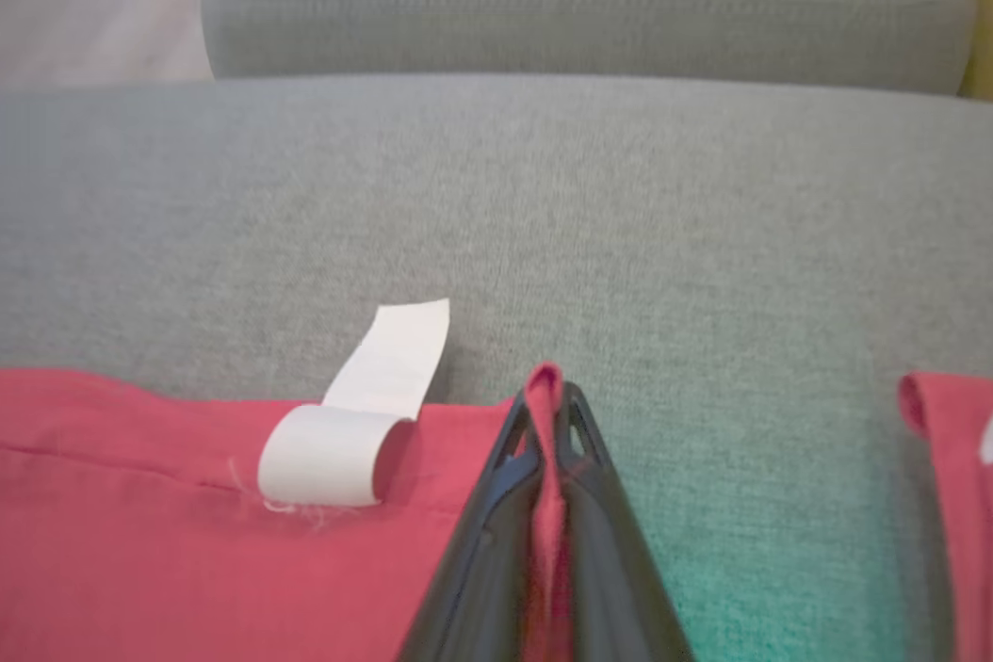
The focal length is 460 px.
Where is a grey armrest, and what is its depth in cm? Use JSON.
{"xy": [833, 34], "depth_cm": 26.6}
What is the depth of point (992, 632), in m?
0.07
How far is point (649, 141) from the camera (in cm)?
17.2
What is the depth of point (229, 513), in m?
0.11
